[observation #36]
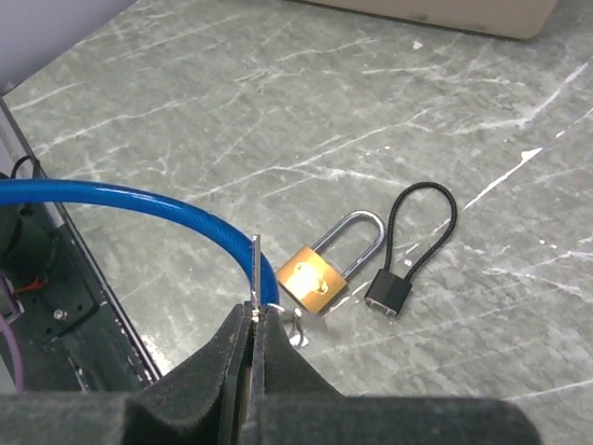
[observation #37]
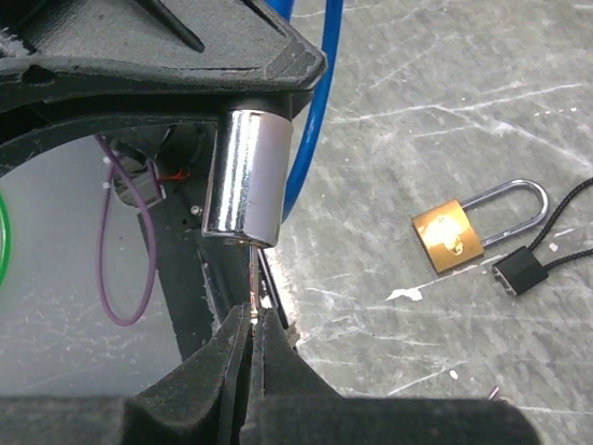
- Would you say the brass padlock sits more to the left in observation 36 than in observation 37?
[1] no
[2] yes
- 2
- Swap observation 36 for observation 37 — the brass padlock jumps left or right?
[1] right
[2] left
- 1
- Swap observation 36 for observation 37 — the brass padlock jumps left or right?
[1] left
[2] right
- 2
